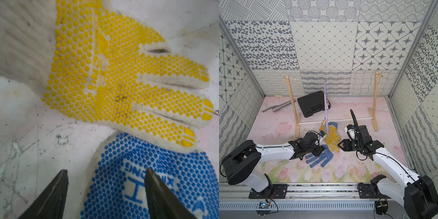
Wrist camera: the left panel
Depth of point column 153, row 90 from the viewer? A rough figure will do. Write numbers in words.
five inches

the depth at the glove at column 141, row 160? A rough figure will do. Write numbers in words.
five inches

camera to point column 23, row 174 distance pls
A rough figure will do. Write numbers in words.
five inches

If I'm looking through this camera, how far away is point column 184, row 129? A rough figure will do. Write numbers in words.
five inches

In the actual world, point column 42, row 181 is how far from the glove at column 141, row 160? A rough figure will do. Write numbers in words.
four inches

Where along the depth axis is point column 42, row 181, counting from the camera? A rough figure will do. Write numbers in words.
five inches

